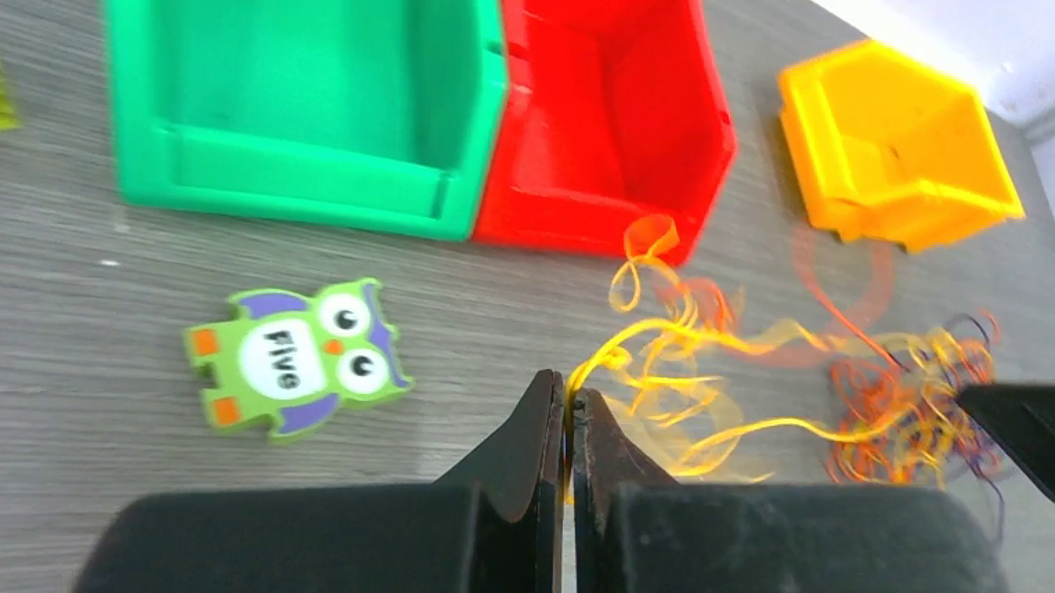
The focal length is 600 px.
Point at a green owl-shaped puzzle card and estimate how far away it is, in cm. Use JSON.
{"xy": [299, 361], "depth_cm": 21.4}
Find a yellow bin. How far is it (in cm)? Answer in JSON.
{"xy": [873, 169], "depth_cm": 51.2}
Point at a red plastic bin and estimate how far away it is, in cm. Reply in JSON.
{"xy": [617, 141], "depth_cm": 35.6}
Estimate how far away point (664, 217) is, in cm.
29.6
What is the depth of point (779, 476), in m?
0.342
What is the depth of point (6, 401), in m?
0.184
